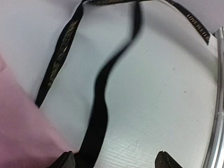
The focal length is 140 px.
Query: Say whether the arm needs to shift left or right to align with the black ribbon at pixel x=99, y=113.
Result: For the black ribbon at pixel x=99, y=113, it's left.
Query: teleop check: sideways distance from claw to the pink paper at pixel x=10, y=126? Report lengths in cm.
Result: That's 11.0 centimeters to the left.
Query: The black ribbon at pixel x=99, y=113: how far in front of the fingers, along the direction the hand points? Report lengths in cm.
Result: About 9.0 centimeters along the axis.
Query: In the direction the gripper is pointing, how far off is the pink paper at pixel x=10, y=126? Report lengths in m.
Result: The pink paper at pixel x=10, y=126: 0.024 meters.
